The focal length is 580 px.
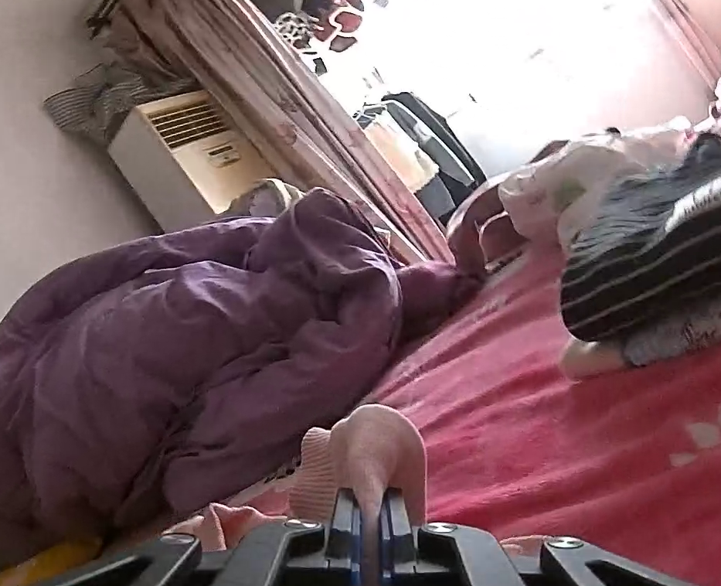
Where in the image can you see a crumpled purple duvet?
(175, 345)

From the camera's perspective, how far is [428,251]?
7.161 ft

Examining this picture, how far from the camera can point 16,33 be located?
211.8 cm

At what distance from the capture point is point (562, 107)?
299.6cm

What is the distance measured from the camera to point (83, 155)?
84.30 inches

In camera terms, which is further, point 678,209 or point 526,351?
point 526,351

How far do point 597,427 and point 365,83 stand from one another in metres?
3.07

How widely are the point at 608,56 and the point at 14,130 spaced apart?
9.640 feet

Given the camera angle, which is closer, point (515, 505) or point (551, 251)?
point (515, 505)

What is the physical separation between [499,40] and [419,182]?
111.1cm

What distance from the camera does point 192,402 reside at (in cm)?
74.4

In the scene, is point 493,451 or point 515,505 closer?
point 515,505

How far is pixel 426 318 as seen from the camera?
778 millimetres

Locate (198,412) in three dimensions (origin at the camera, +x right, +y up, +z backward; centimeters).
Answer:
(-21.6, -15.5, -73.4)

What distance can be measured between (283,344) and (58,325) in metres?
0.45

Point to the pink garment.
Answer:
(375, 446)

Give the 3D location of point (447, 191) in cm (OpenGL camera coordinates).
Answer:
(43.0, 51.1, -282.4)

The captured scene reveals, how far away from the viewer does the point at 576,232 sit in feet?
1.89

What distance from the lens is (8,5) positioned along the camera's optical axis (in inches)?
75.64
